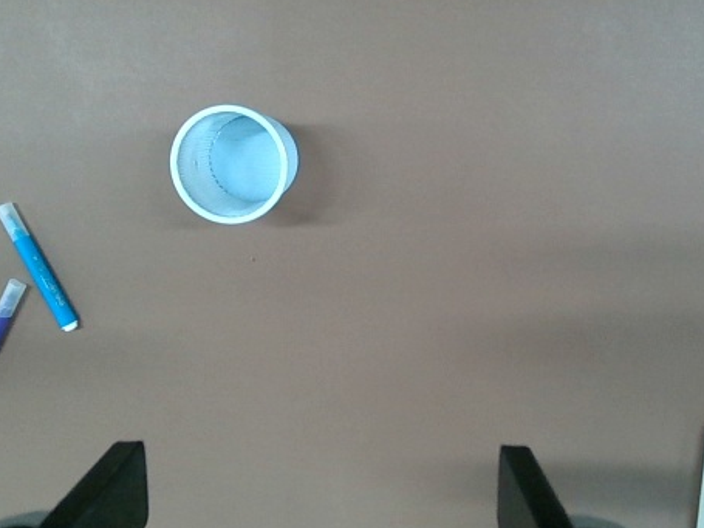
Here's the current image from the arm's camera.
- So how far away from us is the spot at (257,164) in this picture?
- 546 mm
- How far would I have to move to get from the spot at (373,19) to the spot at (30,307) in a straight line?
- 427 mm
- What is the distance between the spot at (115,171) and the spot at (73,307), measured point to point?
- 141 mm
